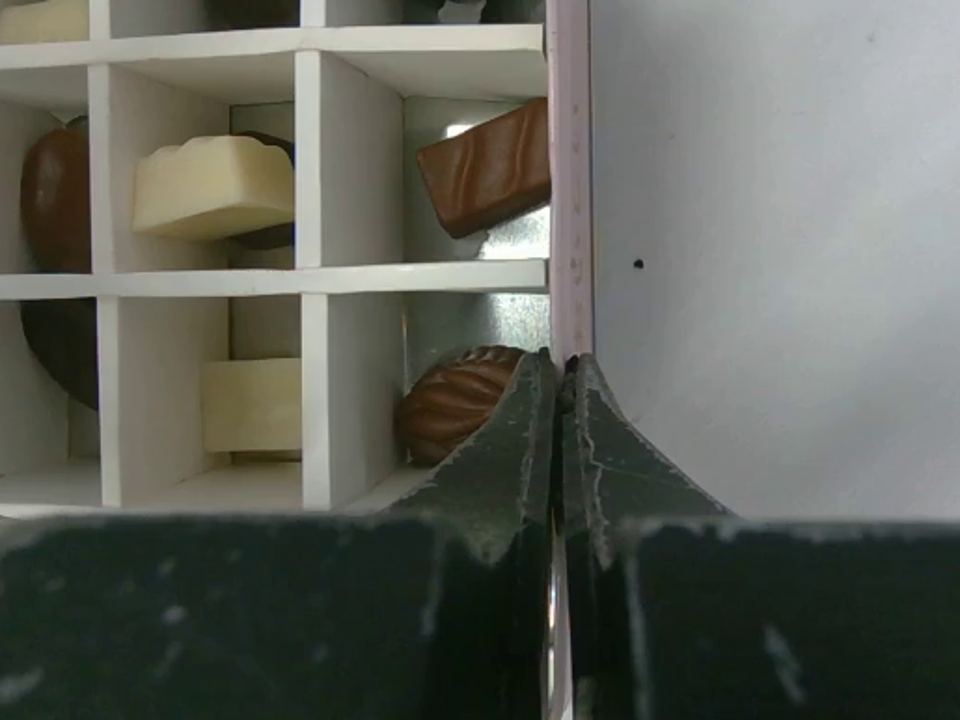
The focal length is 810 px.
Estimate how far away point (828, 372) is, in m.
0.213
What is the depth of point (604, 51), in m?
0.214
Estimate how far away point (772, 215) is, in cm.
21.3
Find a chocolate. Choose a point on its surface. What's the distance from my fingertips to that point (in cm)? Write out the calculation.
Where the fingertips would meet: pixel (559, 370), depth ≈ 15.0 cm
Chocolate: pixel (487, 165), depth ≈ 17.4 cm
Forward = object depth − fingertip depth = 17.4 − 15.0 = 2.4 cm
Right of the fingertips ≈ -1.6 cm
Down from the fingertips ≈ -4.1 cm
Total distance = √(forward² + right² + down²) = √(2.4² + (-1.6)² + (-4.1)²) = 5.0 cm
